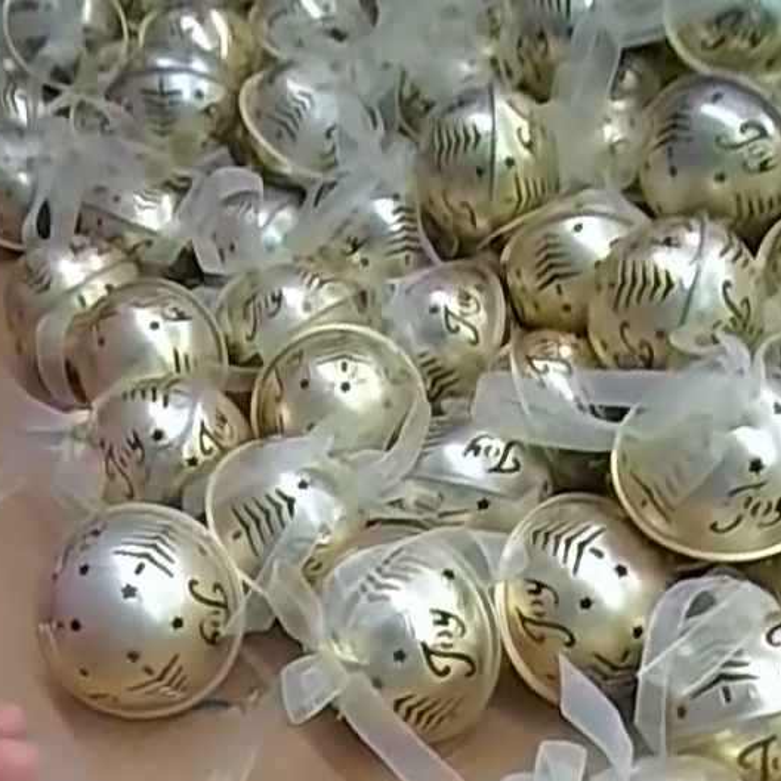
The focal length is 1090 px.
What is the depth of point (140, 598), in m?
0.293
